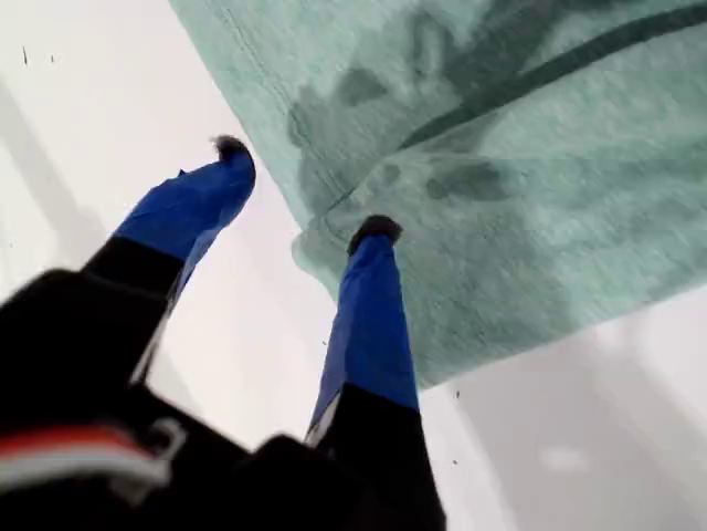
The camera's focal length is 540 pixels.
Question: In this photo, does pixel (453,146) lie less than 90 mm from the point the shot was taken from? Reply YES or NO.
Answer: NO.

